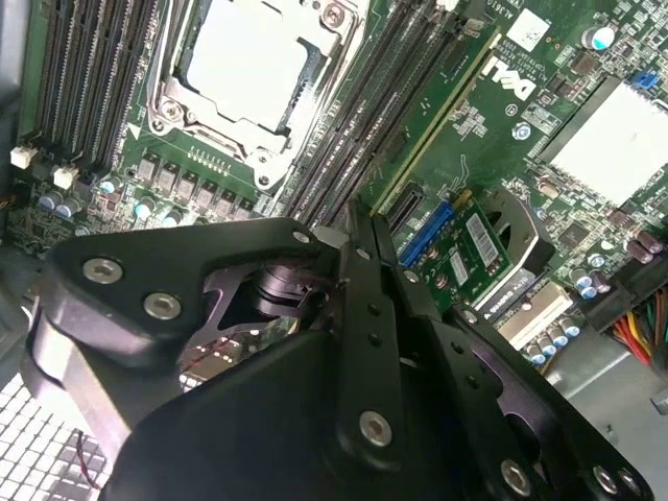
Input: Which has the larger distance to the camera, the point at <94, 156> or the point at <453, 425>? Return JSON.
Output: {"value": "point at <94, 156>"}
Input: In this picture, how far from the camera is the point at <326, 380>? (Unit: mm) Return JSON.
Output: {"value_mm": 77}
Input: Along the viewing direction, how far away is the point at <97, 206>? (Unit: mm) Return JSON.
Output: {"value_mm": 224}
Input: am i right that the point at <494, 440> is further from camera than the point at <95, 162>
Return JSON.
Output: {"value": false}
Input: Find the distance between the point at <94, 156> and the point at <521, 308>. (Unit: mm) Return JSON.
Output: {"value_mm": 246}
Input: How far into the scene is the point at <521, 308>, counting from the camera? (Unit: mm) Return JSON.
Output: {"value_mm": 241}
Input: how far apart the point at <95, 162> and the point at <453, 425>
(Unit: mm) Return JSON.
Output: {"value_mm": 206}
